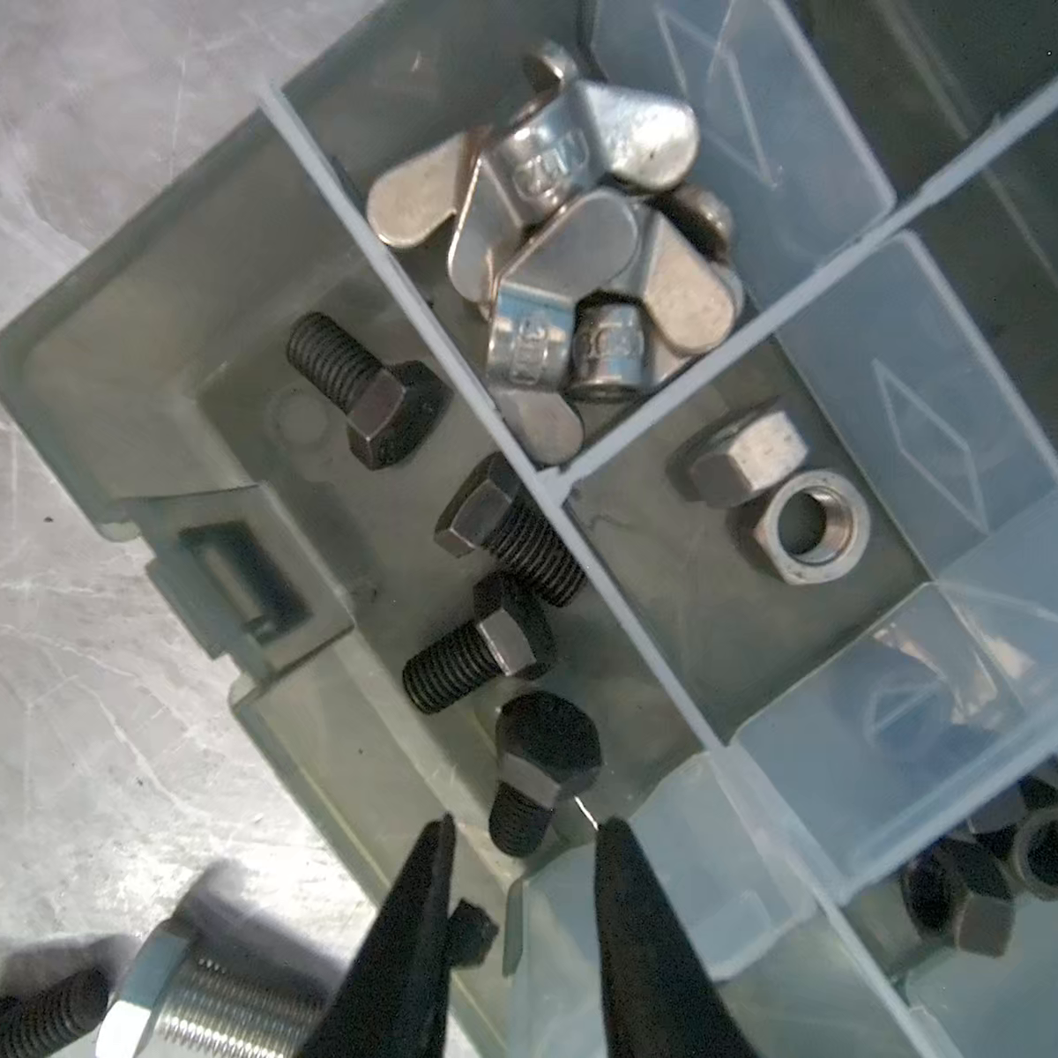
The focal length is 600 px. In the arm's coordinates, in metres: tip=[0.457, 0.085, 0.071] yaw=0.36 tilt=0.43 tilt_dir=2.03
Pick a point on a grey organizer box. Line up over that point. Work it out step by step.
Grey organizer box: pixel (91, 393)
Where the gripper would land: (525, 765)
Offset right in the image ≈ -0.083 m
Offset up in the image ≈ 0.072 m
Image right, in the arm's axes = (cos(yaw), sin(yaw)) = (cos(0.36), sin(0.36)) = (0.936, 0.352)
Image up, in the arm's axes = (-sin(yaw), cos(yaw)) = (-0.352, 0.936)
Move = offset right × image right + offset up × image up = -0.083 × (0.936, 0.352) + 0.072 × (-0.352, 0.936) = (-0.103, 0.038) m
Goal = tip + move = (0.457, 0.085) + (-0.103, 0.038) = (0.354, 0.123) m
Length of the move = √((-0.103)² + 0.038²) = 0.110 m
Already lined up (within 0.02 m)? 0.110 ≥ 0.02, so no
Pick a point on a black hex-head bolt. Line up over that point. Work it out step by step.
Black hex-head bolt: pixel (545, 770)
Where the gripper would land: (525, 765)
Offset right in the image ≈ 0.004 m
Offset up in the image ≈ 0.000 m
Image right, in the arm's axes = (cos(yaw), sin(yaw)) = (cos(0.36), sin(0.36)) = (0.936, 0.352)
Image up, in the arm's axes = (-sin(yaw), cos(yaw)) = (-0.352, 0.936)
Move = offset right × image right + offset up × image up = 0.004 × (0.936, 0.352) + 0.000 × (-0.352, 0.936) = (0.004, 0.001) m
Goal = tip + move = (0.457, 0.085) + (0.004, 0.001) = (0.461, 0.086) m
Length of the move = √(0.004² + 0.001²) = 0.004 m
Already lined up (within 0.02 m)? 0.004 < 0.02, so yes
